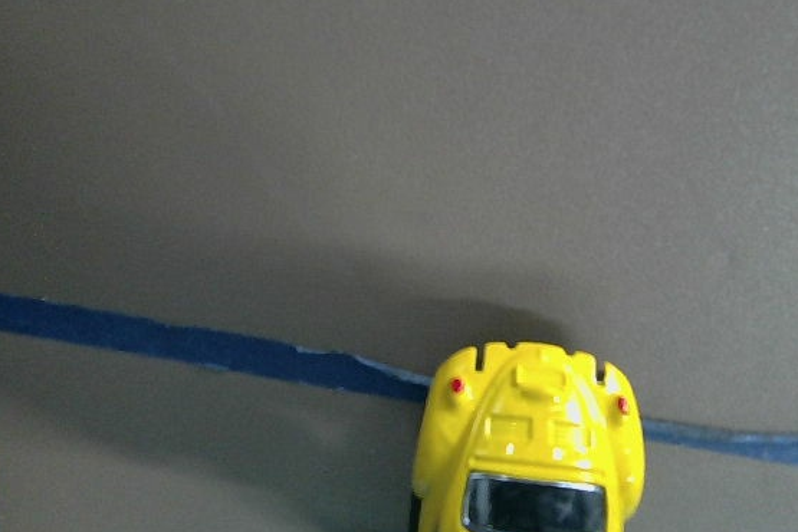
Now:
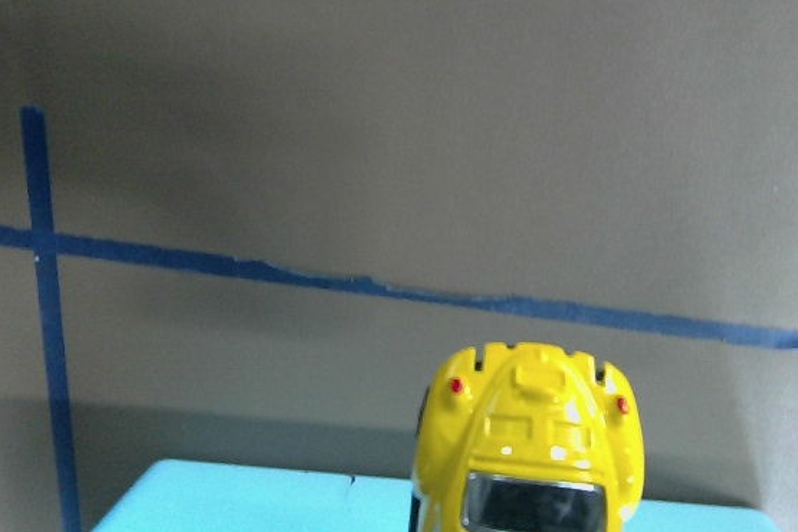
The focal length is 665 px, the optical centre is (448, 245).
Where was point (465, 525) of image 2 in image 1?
moved
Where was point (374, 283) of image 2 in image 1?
hidden
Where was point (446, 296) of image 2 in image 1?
[679, 427]
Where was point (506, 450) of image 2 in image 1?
moved
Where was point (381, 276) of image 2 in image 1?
hidden
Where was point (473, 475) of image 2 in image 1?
moved
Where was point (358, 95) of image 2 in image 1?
[562, 46]
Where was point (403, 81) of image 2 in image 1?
[655, 19]
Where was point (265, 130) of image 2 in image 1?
[372, 110]
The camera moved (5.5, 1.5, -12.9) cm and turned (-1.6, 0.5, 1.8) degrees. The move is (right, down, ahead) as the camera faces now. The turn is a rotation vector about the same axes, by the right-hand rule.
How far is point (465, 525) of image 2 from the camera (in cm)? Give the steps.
Same point in image 1: it moved, so can't triangulate
Depth by eye ≈ 12.3 cm
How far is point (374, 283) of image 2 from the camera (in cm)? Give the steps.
Same point in image 1: hidden, so can't triangulate
Depth by eye ≈ 28.7 cm
